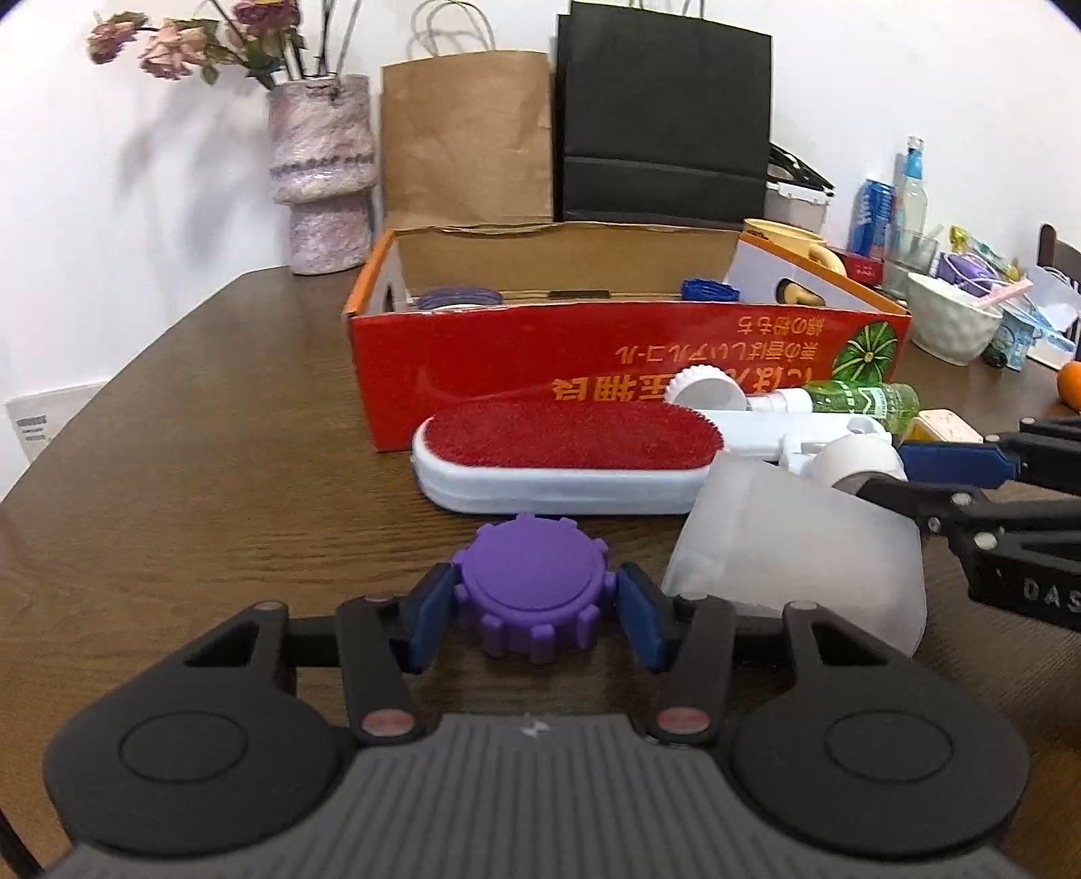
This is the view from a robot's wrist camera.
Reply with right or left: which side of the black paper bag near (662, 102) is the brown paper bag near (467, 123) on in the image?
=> Left.
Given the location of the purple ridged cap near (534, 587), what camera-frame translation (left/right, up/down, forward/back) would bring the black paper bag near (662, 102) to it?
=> Left by 14.2 cm, down by 43.5 cm and back by 31.9 cm.
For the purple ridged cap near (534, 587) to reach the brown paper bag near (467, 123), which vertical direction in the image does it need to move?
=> Up.
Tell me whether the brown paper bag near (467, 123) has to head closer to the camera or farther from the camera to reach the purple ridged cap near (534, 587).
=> Closer.
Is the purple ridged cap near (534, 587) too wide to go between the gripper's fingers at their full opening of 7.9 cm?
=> Nope.
